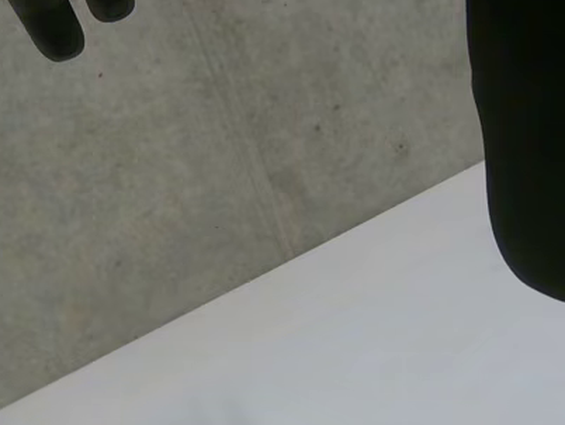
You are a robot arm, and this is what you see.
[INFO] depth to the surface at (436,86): 0.800 m
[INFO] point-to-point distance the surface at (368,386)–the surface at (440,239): 0.251 m
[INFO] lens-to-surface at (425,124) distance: 0.806 m
